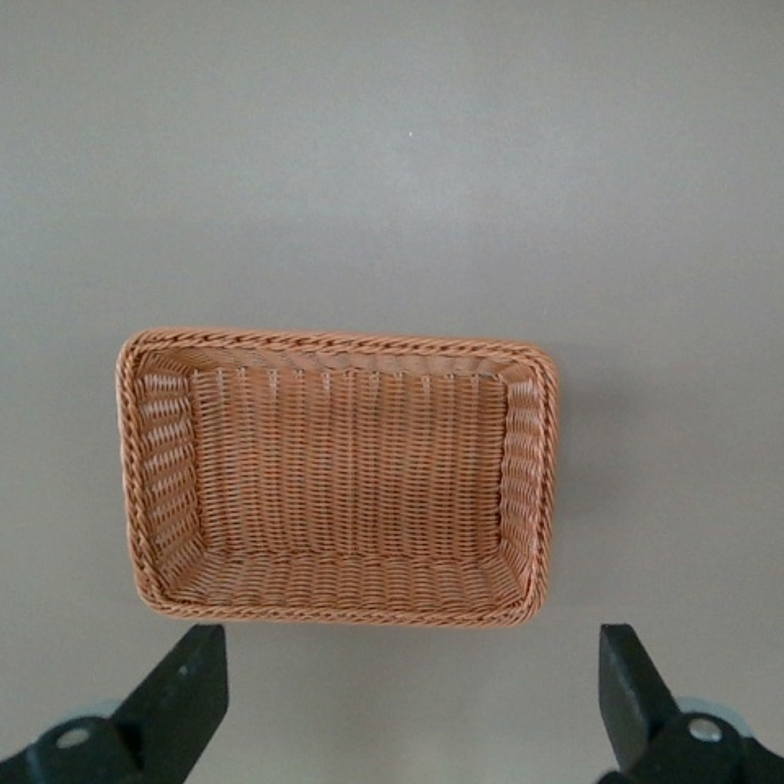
Question: fingers to the brown basket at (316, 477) how far
Answer: 16.3 inches

